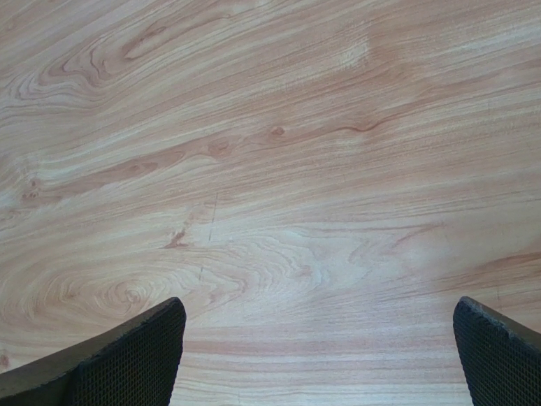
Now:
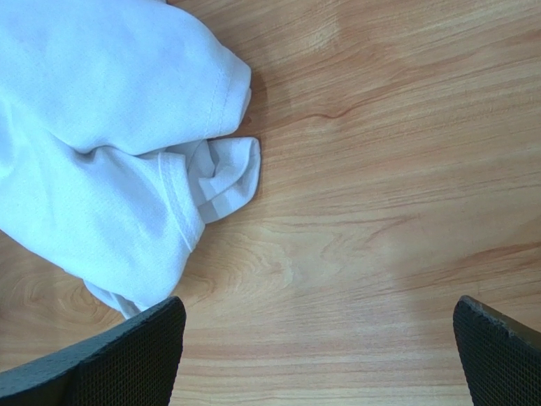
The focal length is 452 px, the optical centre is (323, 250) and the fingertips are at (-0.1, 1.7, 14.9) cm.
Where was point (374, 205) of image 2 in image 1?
[401, 213]
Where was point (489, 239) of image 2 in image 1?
[509, 247]
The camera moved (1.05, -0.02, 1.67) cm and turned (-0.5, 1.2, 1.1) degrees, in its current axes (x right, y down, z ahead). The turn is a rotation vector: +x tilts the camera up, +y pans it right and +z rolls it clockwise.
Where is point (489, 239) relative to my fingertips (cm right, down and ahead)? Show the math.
In image 1: (509, 247)
Lens distortion: small
Without the rotation = (509, 247) rotated by (0.5, -1.2, -1.1) degrees = (498, 240)
Disparity in x = 498 - 489 = 9 px, too small to triangulate
Depth ≈ 20.6 cm
Right of the camera = (x - centre x) · depth / focal length = (489 - 323) · 20.6 / 452 = 7.6 cm
Down from the camera = (y - centre y) · depth / focal length = (239 - 250) · 20.6 / 452 = -0.5 cm
From the fingertips = (right, down, depth) - fingertips = (7.6, -0.5, 20.6) - (-0.1, 1.7, 14.9) = (7.7, -2.2, 5.7) cm
If I closed now, would that point be between the fingertips? no
